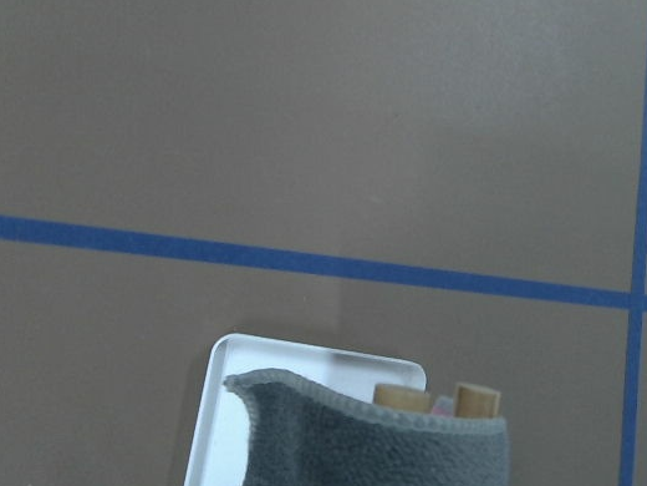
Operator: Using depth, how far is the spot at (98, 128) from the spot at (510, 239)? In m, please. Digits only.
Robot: 0.210
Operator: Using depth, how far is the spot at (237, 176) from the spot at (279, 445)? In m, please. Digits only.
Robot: 0.140
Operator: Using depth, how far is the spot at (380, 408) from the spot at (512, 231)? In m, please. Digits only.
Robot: 0.201
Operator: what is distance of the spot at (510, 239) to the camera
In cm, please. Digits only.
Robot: 31.0
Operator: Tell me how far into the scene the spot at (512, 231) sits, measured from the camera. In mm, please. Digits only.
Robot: 311
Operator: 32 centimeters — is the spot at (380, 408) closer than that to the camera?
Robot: yes
